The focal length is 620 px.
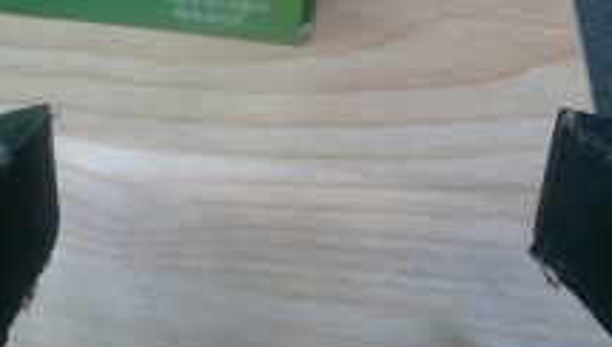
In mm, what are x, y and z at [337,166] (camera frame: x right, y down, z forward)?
(7, -2, 142)

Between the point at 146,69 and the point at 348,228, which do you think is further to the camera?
the point at 146,69

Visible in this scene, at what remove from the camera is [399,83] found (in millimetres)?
157

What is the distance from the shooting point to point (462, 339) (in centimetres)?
12.2

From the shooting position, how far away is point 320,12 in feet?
0.56

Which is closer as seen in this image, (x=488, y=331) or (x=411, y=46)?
(x=488, y=331)

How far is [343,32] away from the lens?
0.17 m

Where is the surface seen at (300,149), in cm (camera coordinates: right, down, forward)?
(-0.2, -0.6, 14.4)

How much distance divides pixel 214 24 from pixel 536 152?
8.5 centimetres

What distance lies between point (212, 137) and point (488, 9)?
0.09 meters

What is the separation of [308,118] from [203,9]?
41 millimetres

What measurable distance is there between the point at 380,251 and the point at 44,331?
0.223ft

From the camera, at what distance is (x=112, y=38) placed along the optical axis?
16.2 centimetres

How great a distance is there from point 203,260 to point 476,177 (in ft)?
0.21

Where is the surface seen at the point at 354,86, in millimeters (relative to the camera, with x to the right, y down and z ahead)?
(12, -22, 156)

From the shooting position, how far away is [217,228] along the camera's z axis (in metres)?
0.13

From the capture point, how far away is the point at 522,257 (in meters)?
0.13

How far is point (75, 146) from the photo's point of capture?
14.1cm

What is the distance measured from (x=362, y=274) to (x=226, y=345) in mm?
30

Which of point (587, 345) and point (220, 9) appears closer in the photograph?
point (587, 345)

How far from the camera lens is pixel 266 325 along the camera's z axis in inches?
4.76
